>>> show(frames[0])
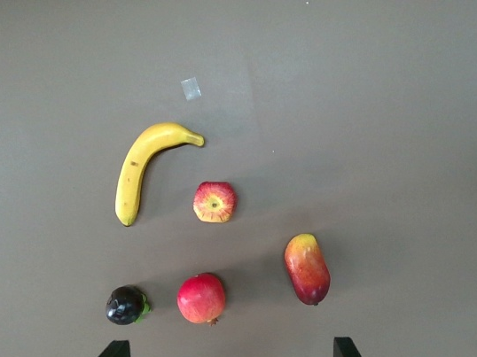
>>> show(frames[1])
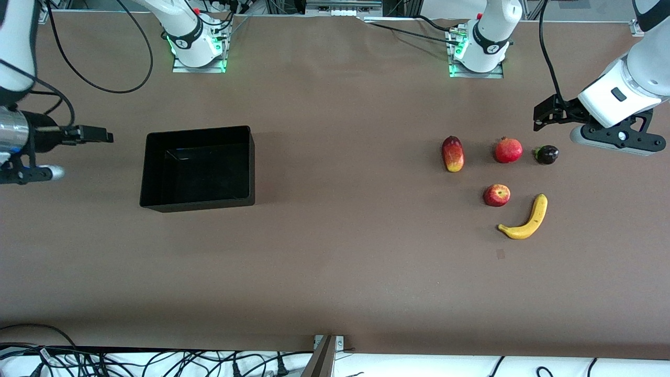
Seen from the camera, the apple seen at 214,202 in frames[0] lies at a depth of 51.3 centimeters.
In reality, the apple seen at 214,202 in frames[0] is 6.4 centimeters wide.
